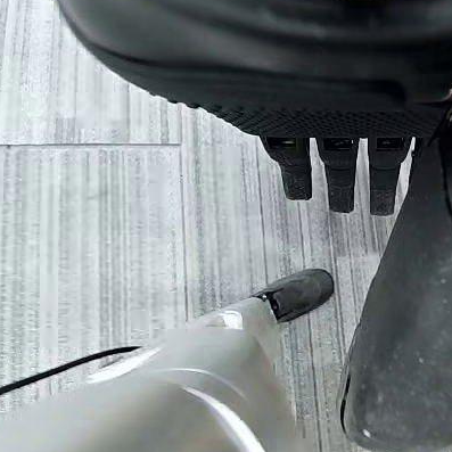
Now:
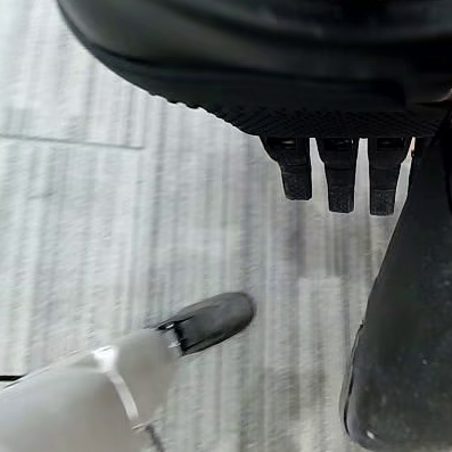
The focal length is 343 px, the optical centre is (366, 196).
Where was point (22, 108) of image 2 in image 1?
[70, 118]
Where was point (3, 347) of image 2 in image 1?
[80, 334]
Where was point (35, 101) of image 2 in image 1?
[81, 110]
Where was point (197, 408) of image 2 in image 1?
hidden
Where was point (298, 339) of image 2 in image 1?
[342, 313]
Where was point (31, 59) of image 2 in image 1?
[72, 71]
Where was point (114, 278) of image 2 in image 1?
[169, 266]
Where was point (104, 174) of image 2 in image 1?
[149, 172]
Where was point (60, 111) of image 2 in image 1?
[104, 116]
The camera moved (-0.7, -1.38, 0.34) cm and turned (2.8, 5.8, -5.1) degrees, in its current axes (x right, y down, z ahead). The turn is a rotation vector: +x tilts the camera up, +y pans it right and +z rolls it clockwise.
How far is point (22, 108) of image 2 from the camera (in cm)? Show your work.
Same point in image 1: (70, 118)
Lens distortion: small
With the camera's turn undone = (70, 118) rotated by (-2.8, -5.8, 5.1) degrees = (16, 99)
Shift in y = 99 - 108 = -9 px, too small to triangulate
Depth by eye ≈ 48.5 cm
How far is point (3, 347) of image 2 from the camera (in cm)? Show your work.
Same point in image 1: (80, 334)
Lens distortion: too large to triangulate
Depth by eye ≈ 42.8 cm
